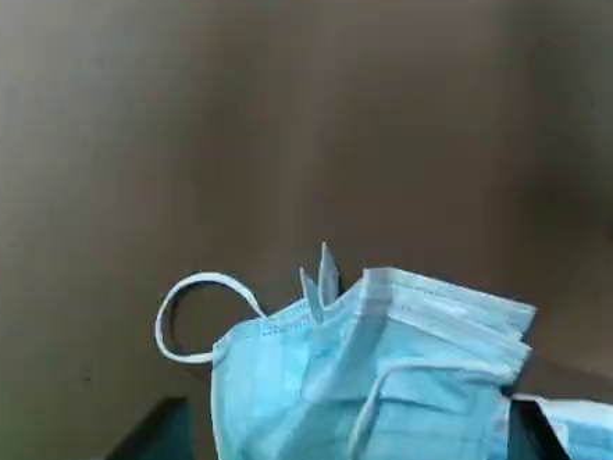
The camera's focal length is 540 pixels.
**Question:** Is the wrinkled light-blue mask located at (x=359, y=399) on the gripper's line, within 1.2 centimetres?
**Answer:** No.

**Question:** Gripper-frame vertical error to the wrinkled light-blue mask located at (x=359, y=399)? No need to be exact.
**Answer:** Down: 2 centimetres.

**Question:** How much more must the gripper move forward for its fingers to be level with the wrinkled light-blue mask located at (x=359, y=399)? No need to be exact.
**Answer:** Approximately 6 centimetres.

